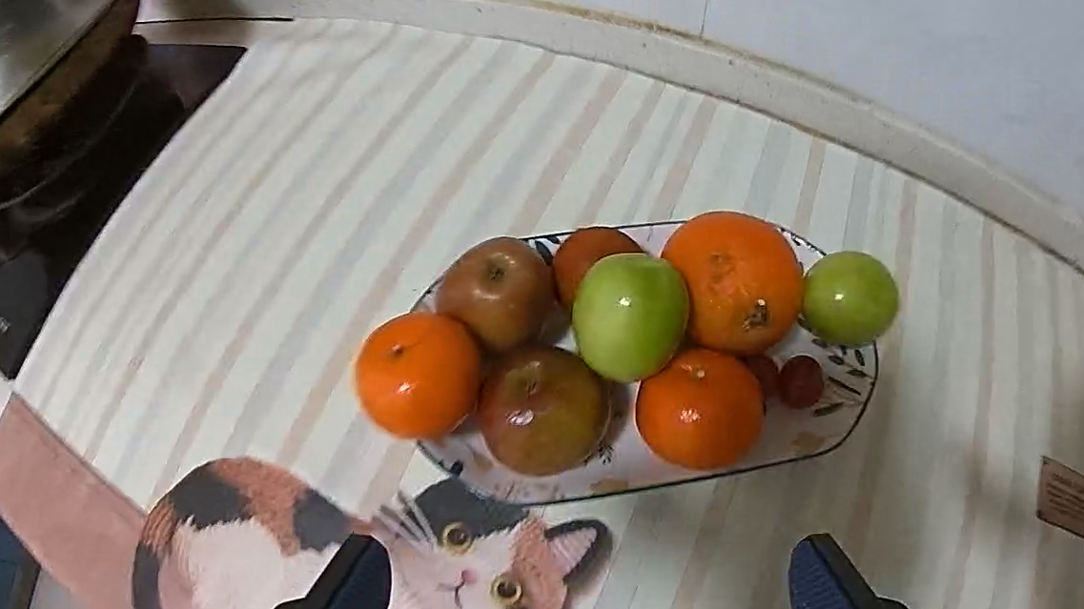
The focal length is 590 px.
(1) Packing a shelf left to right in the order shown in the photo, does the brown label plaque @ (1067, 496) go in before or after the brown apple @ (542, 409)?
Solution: After
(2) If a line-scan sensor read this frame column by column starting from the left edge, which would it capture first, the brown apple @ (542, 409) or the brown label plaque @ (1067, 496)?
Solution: The brown apple
